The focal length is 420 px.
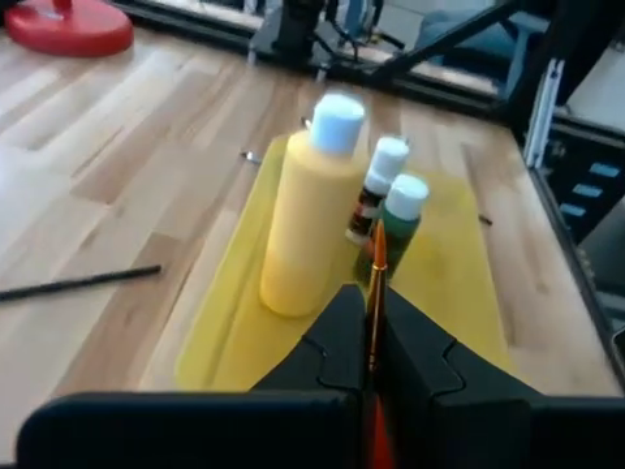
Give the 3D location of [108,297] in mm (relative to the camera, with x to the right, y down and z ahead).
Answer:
(-145, 45, 302)

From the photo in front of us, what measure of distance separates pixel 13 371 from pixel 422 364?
278mm

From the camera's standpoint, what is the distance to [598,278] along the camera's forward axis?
1.807m

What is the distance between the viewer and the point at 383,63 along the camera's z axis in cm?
63.2

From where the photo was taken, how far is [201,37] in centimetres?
64.0

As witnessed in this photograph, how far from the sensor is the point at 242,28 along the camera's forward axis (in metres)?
0.675

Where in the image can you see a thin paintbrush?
[375, 282]

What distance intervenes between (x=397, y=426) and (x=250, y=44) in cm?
64.0

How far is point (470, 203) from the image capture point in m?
0.482

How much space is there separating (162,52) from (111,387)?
0.493 m

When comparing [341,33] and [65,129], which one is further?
[341,33]

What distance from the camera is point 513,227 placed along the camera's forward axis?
47.0cm

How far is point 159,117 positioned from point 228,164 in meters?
0.108

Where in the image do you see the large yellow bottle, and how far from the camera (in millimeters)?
(305, 206), 246 millimeters

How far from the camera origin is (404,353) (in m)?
0.069

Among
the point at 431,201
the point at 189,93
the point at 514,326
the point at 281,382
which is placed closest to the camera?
the point at 281,382

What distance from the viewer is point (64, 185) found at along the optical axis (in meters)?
0.371

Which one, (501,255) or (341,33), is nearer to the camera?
(501,255)

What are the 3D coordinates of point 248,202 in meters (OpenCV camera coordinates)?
(-0.060, -0.030, 0.400)
